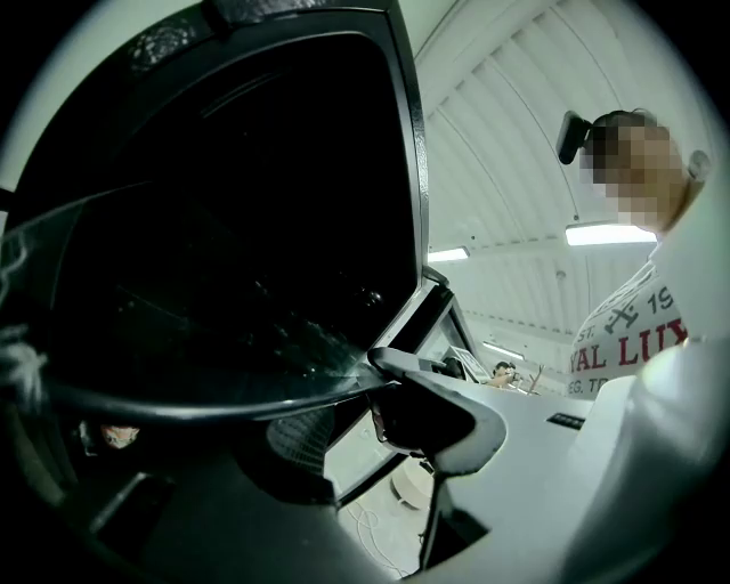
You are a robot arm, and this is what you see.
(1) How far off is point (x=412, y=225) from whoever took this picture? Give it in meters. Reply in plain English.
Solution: Approximately 0.17 metres.
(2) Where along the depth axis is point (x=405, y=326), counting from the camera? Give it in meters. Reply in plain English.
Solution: I'd estimate 0.29 metres.
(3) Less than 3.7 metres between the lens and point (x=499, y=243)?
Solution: Yes
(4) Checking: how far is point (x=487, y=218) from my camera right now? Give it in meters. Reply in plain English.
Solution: 1.85 metres, roughly.
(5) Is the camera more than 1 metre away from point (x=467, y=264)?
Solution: Yes
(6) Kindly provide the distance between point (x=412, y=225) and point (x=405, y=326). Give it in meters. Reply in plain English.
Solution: Straight line: 0.18 metres.
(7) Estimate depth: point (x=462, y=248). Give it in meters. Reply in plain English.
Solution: I'd estimate 2.14 metres.
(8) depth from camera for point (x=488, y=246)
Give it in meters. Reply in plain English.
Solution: Somewhere near 2.17 metres.
